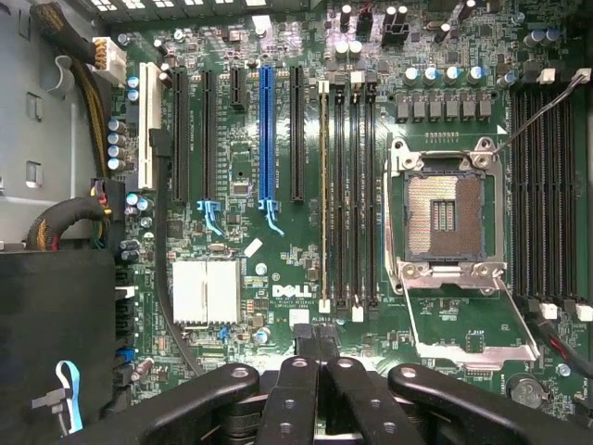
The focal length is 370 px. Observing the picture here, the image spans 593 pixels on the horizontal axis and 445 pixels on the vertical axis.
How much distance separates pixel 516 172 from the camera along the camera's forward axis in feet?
0.764

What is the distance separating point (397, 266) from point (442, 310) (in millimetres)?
42

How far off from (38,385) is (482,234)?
0.854 ft

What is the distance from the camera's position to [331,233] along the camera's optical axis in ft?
0.799

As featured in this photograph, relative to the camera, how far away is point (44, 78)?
211mm

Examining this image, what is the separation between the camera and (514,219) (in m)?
0.233

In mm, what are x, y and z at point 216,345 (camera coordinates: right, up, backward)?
(-55, -82, -251)

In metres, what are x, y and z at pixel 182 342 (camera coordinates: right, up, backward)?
(-0.077, -0.079, -0.249)

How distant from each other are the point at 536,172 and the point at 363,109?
119 mm

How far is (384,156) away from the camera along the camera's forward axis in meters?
0.243

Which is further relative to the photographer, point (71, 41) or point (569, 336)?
point (569, 336)

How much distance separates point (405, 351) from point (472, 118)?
16.0cm

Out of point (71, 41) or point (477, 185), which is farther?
point (477, 185)

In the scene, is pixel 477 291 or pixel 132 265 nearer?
pixel 477 291

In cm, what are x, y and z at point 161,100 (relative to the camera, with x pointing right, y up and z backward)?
(-9.5, 9.0, -25.8)

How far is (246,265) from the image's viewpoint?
251mm

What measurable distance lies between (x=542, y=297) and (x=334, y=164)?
0.508 feet

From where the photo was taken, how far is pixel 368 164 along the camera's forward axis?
242 mm

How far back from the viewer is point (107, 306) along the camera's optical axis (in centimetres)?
22.6

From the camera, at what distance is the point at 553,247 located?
231 millimetres

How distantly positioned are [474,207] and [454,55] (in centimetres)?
10.2
